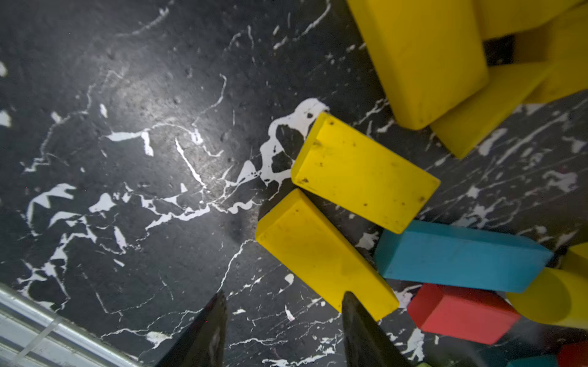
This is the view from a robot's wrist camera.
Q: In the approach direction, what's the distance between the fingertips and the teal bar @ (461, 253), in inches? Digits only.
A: 0.8
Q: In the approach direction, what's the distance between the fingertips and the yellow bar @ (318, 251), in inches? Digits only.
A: 0.6
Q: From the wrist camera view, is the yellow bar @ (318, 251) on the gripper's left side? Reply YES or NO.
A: NO
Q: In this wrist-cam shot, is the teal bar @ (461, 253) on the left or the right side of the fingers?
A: right
